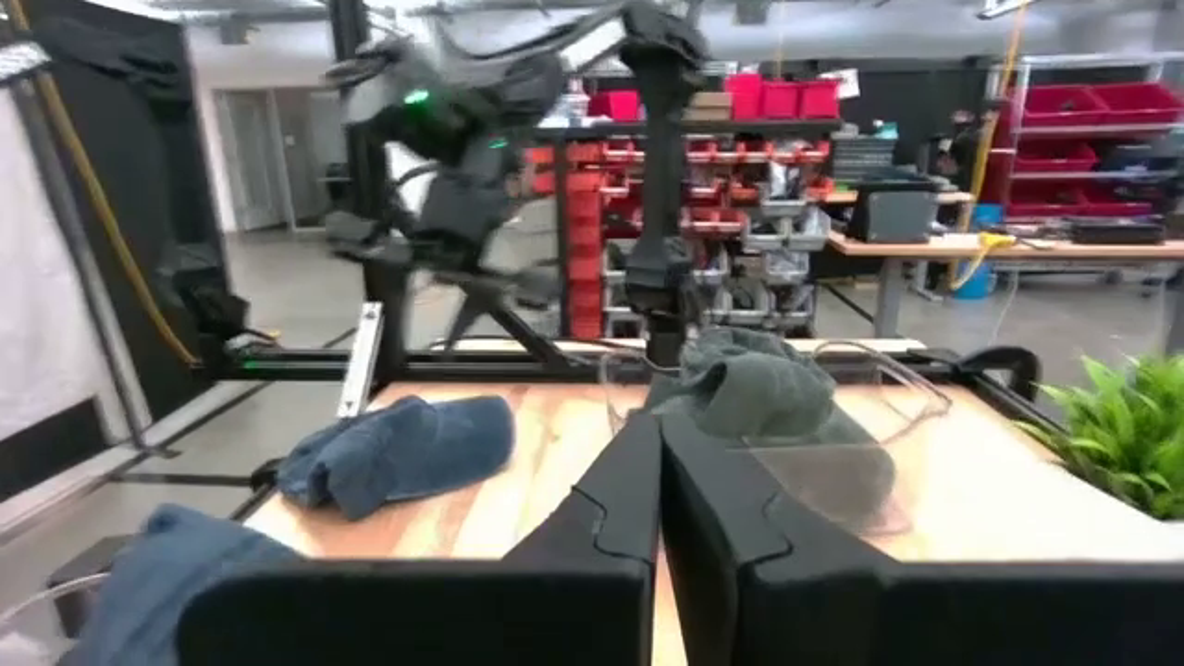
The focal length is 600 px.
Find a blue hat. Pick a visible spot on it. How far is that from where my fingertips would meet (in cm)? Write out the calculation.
Where the fingertips would meet: at (653, 436), depth ≈ 10.9 cm
Blue hat: at (417, 450), depth ≈ 51.8 cm
Forward = object depth - fingertip depth = 51.8 - 10.9 = 40.9 cm
Right of the fingertips ≈ -16.6 cm
Down from the fingertips ≈ 8.2 cm
Straight-line distance = √(forward² + right² + down²) = √(40.9² + (-16.6)² + 8.2²) = 44.9 cm
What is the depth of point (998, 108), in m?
4.03
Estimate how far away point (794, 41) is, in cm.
427.4
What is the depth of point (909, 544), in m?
0.44
